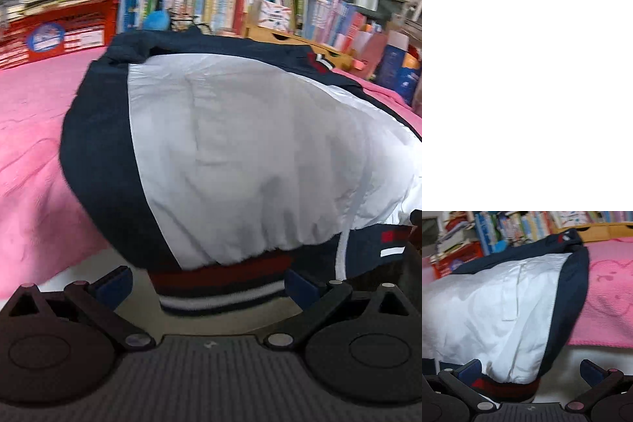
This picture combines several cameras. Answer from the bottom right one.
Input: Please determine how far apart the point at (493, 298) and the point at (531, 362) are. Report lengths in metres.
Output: Straight line: 0.08 metres.
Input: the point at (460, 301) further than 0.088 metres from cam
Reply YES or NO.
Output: YES
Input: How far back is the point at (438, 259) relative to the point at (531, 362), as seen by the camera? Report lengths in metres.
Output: Something like 0.59 metres.
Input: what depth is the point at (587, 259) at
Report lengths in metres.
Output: It's 0.16 metres away.
